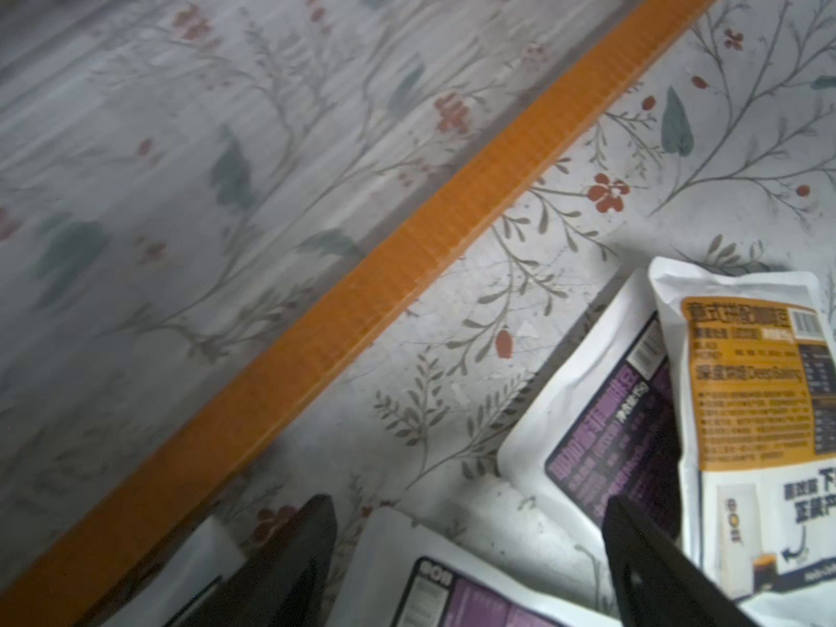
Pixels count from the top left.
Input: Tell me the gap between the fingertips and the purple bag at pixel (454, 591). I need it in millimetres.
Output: 43
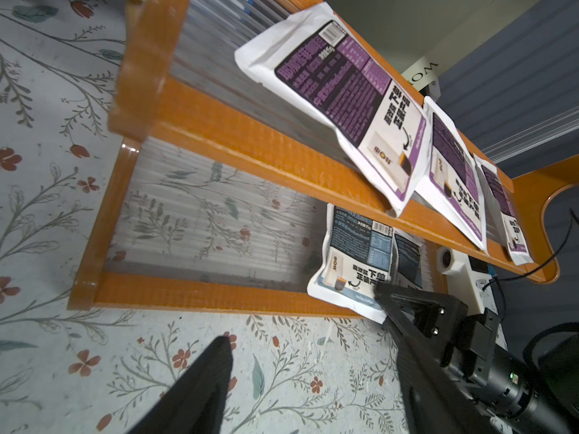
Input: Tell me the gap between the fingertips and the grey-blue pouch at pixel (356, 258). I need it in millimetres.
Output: 208
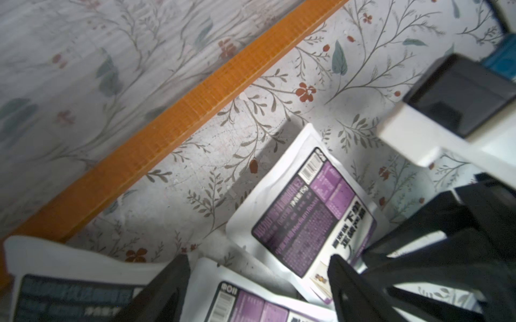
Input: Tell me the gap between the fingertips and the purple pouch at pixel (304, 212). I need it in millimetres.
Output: 61
